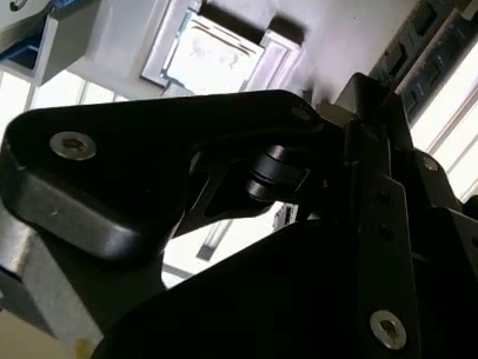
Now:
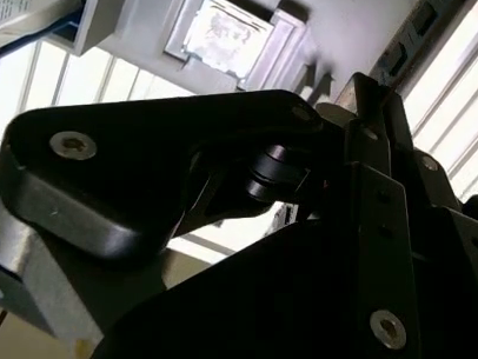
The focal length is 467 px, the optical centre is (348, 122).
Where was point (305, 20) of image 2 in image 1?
[300, 42]
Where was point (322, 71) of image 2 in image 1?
[319, 95]
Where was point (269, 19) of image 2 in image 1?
[258, 41]
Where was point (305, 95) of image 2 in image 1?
hidden
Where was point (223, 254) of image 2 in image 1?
hidden
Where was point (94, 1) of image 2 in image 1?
[54, 24]
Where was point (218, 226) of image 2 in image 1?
[206, 260]
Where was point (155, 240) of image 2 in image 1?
on the gripper
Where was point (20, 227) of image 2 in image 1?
on the gripper
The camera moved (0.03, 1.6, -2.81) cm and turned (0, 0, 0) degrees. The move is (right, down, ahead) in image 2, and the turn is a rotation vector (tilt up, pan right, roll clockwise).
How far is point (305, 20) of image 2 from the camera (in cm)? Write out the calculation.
In image 1: (300, 42)
Lens distortion: small
Corrected for the turn = (300, 42) rotated by (0, 0, 0) degrees = (300, 42)
Parallax in y = 42 - 20 = 22 px
Pixels from centre = 42 - 122 = -80 px
Depth = (focal length * move down - pixels from centre * move ahead) / parallax = (467 * 1.6 - (-80) * (-2.81)) / 22 = (747.2 - 224.8) / 22 = 522.4 / 22 = 23.7 cm
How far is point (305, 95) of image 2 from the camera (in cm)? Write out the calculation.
In image 1: hidden, so can't triangulate
Depth by eye: about 26.0 cm
